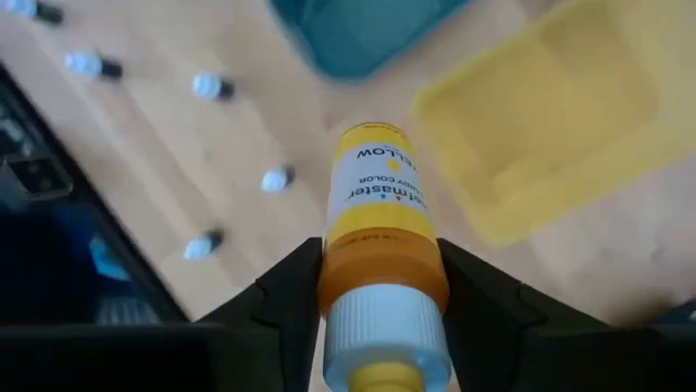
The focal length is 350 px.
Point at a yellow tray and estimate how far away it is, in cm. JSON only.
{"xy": [555, 120], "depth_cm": 29.3}
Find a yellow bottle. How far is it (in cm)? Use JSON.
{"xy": [374, 212], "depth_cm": 9.3}
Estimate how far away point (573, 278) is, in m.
0.313
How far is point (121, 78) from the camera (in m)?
0.337
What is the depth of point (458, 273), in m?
0.083
